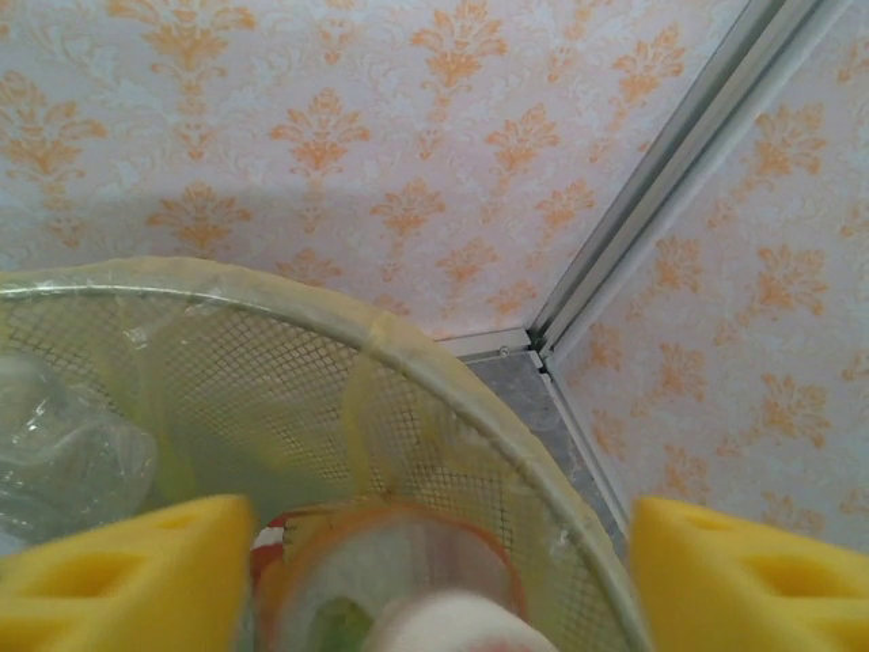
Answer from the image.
### how far sideways is the bin near (285, 333) from the tool tip
In inches, please.
Left 1.9 inches.

### How far should the end effector advance along its axis to be level with the bin near (285, 333) in inches?
2.9 inches.

